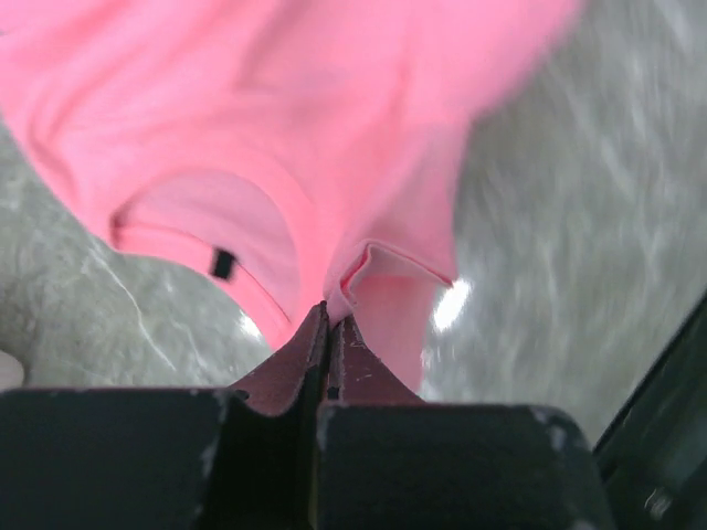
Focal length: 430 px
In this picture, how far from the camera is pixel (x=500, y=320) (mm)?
313 mm.

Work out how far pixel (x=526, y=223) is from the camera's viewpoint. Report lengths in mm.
302 mm.

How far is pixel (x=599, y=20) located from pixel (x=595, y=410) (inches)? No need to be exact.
11 in.

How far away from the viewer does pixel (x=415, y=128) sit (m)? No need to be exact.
0.29 m.

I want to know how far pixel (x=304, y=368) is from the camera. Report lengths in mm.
91 mm.

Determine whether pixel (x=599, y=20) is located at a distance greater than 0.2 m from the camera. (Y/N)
Y.

